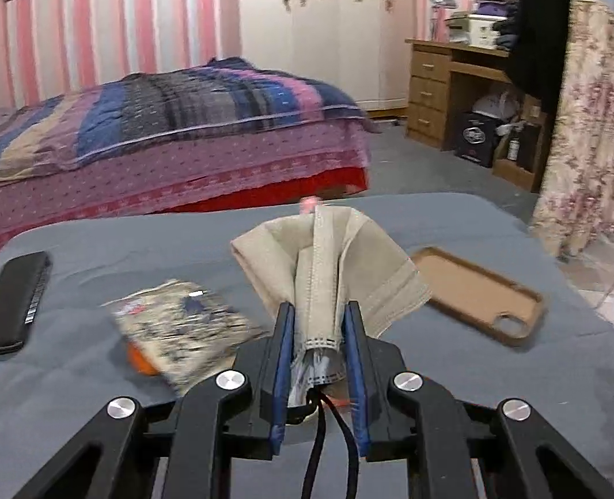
depth from camera for the spot at pixel x=90, y=71
Report lengths in millimeters. No need to be exact.
Answer:
2213 mm
How far is the spot at pixel x=90, y=71 away from the spot at pixel x=564, y=223? Report lengths in millimeters. No need to be exact.
Answer:
3200 mm
Depth of the spot at pixel x=564, y=223 from the viewer? Report lengths in millimeters. No need to be exact.
Answer:
988 mm
From the camera, how far is the spot at pixel x=82, y=125? Report lengths in millimeters. No need to be exact.
Answer:
971 mm
